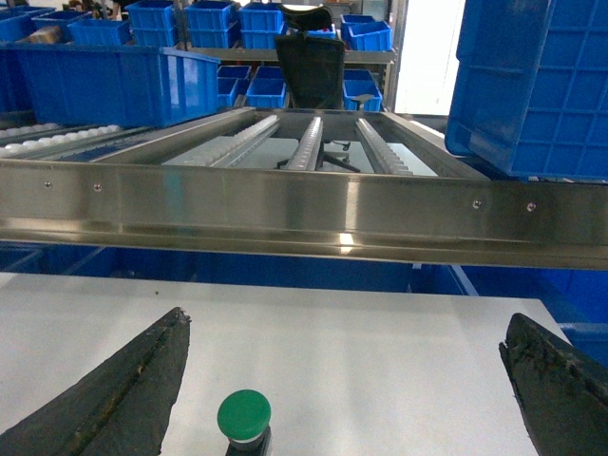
Can the hand, opened 0.08 m, get around the deep blue ribbed bin @ <163, 87>?
No.
Longest visible extent of the deep blue ribbed bin @ <163, 87>, in m?
0.488 m.
Can you tell me which is farther away, the deep blue ribbed bin @ <163, 87> or the green button @ <243, 413>?
The deep blue ribbed bin.
